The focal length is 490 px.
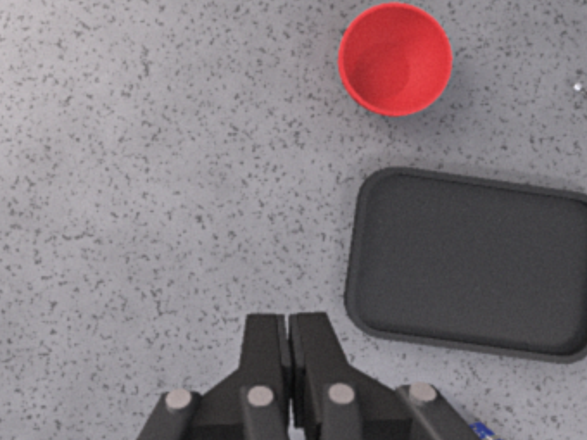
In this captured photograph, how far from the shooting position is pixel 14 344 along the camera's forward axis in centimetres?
39.7

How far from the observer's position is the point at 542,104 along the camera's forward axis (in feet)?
1.462

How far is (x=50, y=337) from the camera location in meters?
0.400

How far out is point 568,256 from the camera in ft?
1.468

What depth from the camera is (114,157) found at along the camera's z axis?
1.322 feet

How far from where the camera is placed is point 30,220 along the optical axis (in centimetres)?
39.6

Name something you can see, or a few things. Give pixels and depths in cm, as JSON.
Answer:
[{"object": "tray", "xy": [479, 264], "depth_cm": 43.8}, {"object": "bowl", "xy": [394, 59], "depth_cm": 42.6}, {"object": "bolt", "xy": [586, 94], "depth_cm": 44.4}]

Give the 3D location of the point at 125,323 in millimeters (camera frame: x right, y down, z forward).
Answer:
(-144, 88, 407)

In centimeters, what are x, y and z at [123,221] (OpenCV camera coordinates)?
(-14.7, 0.1, 40.5)

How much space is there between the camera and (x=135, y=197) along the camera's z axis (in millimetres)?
406

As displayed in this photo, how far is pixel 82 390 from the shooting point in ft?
1.325
